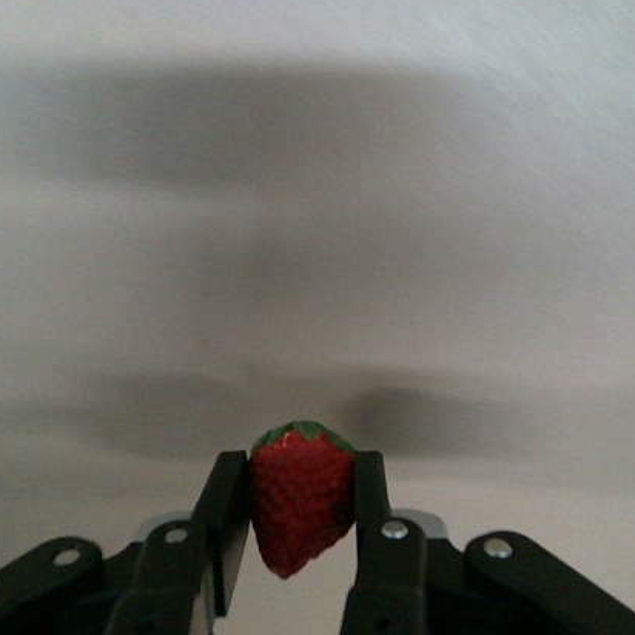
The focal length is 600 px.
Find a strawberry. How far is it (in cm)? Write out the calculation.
Pixel: (299, 461)
Opposite edges: (302, 421), (302, 566)
Apparent size = 566 - 421 = 145 px
Physical size: about 3.4 cm
Distance from the camera = focal length * physical size / apparent size = 600 * 3.4 / 145 = 14.1 cm
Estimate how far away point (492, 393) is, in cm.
18.1
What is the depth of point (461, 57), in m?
0.154
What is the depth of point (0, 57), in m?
0.162
